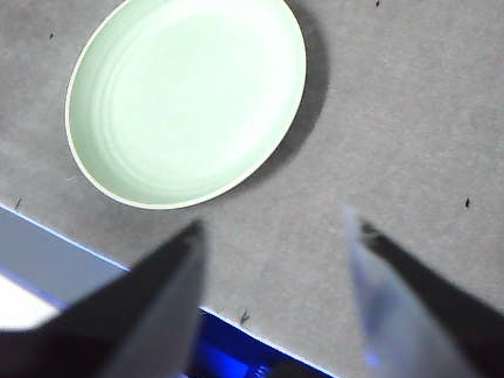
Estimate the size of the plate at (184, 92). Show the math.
Real span ≈ 19.5 cm
Edges: (86, 177), (284, 2)
Apparent span = √((284 − 86)² + (177 − 2)²) = 264 px
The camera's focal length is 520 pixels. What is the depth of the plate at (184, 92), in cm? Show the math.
Depth = focal length × real span / apparent span = 520 × 19.5 / 264 = 38.4 cm
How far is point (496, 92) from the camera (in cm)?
34.9
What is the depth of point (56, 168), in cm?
43.1
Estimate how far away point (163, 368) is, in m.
0.098
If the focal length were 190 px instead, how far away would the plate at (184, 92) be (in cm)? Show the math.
Depth = focal length × real span / apparent span = 190 × 19.5 / 264 = 14.0 cm
